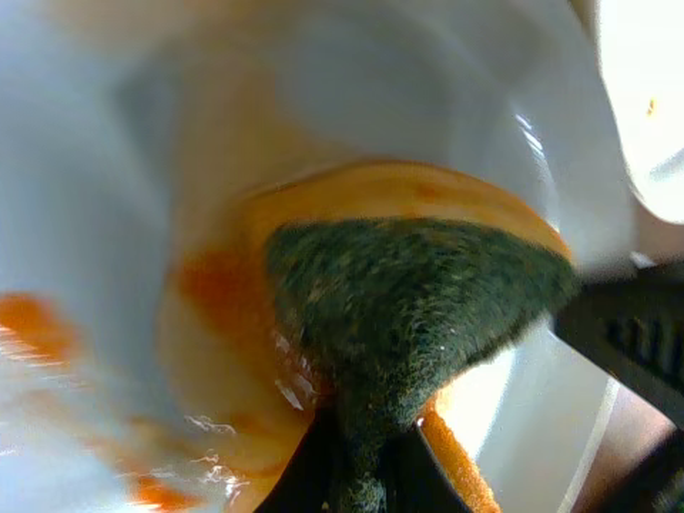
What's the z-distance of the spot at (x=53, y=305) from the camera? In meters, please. Approximately 0.079 meters.
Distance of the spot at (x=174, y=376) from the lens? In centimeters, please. 9.0 centimeters.
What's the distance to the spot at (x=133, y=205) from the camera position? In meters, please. 0.078 meters, roughly.
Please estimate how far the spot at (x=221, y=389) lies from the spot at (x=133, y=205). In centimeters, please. That's roughly 3.9 centimeters.
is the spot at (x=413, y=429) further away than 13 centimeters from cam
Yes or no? No.
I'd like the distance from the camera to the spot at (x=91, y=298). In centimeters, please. I'd estimate 8.0 centimeters.
